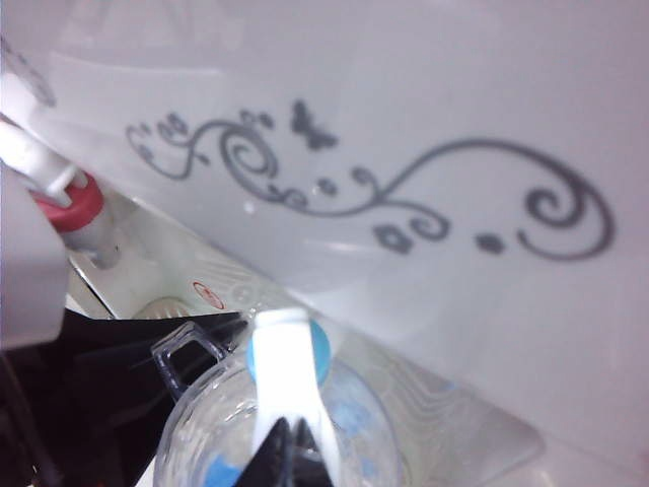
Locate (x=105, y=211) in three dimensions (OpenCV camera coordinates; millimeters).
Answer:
(-83, -11, 171)

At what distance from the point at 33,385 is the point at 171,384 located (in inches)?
1.66

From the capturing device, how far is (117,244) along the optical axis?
18.9 cm

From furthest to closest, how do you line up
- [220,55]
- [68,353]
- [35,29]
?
[68,353], [35,29], [220,55]

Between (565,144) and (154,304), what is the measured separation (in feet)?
1.053

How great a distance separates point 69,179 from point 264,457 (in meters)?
0.121

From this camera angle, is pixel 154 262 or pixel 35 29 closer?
pixel 35 29

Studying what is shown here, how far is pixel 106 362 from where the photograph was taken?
16.3 cm

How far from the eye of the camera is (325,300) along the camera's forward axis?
0.308 ft

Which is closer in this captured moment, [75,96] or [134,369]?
[75,96]

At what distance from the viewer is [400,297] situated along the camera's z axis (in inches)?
3.06

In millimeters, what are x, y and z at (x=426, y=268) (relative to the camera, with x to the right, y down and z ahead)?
(14, 4, 68)

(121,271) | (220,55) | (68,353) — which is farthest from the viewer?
(121,271)

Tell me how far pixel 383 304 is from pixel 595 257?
0.038m

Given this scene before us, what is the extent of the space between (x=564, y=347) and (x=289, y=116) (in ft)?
0.160

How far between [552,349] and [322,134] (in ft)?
0.143

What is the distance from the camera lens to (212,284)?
28.1 cm

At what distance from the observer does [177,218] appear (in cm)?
10.6

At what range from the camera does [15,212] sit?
0.097m

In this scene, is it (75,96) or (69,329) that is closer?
(75,96)

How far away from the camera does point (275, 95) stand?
6.1 centimetres

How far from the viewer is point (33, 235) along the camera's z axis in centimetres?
9.5

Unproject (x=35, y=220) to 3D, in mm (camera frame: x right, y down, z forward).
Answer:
(-63, -5, 99)
